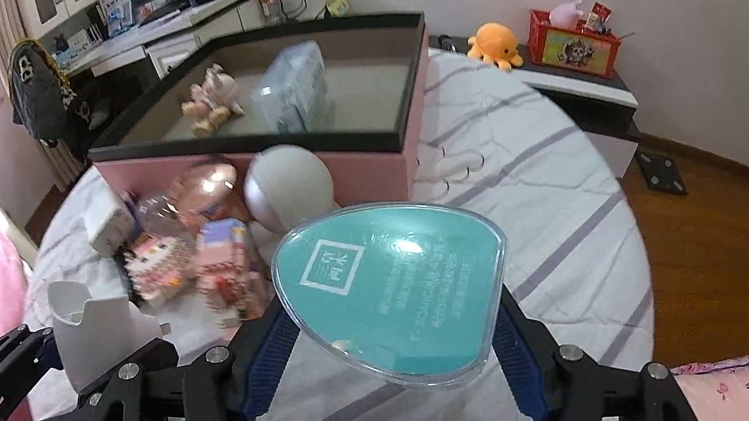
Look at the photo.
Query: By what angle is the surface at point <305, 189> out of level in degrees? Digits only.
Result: 49
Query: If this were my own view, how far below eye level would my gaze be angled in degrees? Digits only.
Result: 48
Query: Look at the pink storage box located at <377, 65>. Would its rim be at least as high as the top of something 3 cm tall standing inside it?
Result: Yep.
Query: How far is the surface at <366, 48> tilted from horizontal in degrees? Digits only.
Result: 79
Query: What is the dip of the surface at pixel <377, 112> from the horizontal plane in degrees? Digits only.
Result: 1
